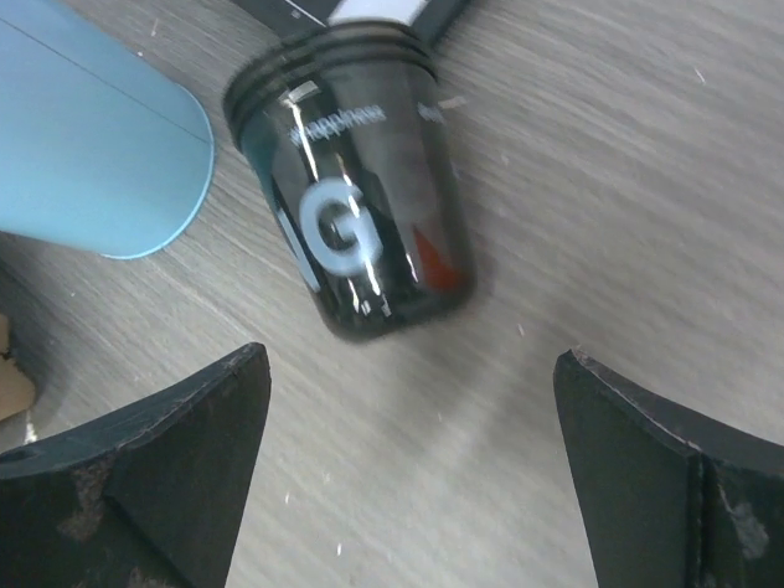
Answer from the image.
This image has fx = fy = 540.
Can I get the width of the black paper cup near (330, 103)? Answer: 70 millimeters.
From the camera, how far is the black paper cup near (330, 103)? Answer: 181 millimeters.
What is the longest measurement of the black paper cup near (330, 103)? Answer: 105 millimeters.
